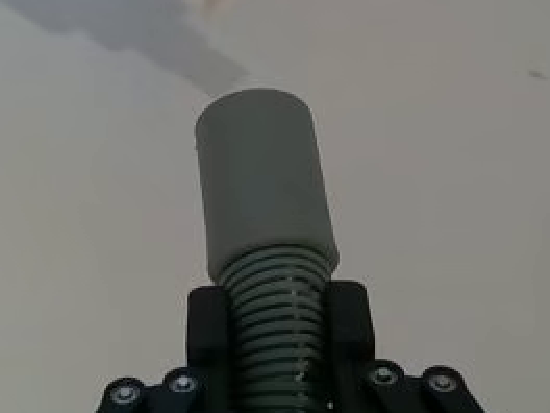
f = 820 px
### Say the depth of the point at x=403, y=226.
around 30.3 centimeters

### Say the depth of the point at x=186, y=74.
around 34.3 centimeters

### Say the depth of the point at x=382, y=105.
around 33.8 centimeters

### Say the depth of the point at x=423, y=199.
around 31.1 centimeters

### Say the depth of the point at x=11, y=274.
around 28.2 centimeters

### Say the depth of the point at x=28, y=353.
around 26.4 centimeters

